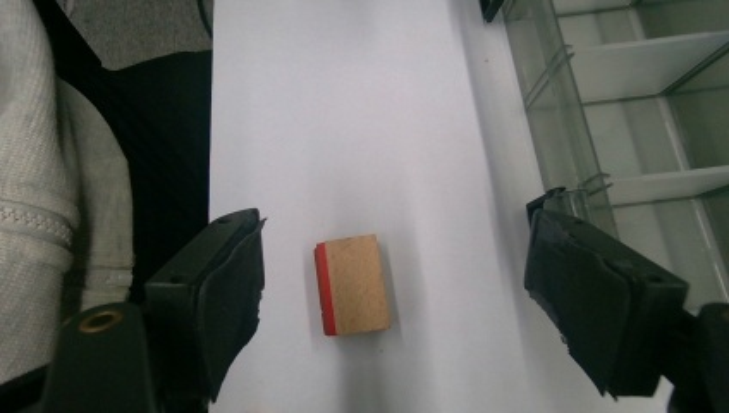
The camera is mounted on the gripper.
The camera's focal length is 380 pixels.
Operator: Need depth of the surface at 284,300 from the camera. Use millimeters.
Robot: 156 millimeters
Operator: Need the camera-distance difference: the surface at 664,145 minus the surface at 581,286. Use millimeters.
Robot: 86 millimeters
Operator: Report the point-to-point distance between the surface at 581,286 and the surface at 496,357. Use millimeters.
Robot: 82 millimeters
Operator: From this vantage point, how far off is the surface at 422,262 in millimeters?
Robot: 157 millimeters
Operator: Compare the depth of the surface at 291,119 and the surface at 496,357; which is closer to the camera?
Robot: the surface at 496,357
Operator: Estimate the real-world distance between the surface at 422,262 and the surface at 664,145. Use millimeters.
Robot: 120 millimeters
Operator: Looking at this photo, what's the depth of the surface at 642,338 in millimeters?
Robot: 65 millimeters
